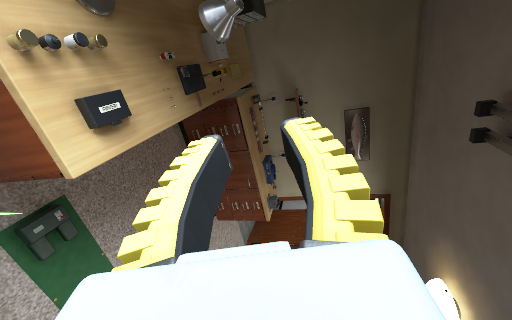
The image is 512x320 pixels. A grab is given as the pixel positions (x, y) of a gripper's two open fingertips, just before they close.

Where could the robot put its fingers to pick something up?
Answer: [[8, 27], [33, 53]]

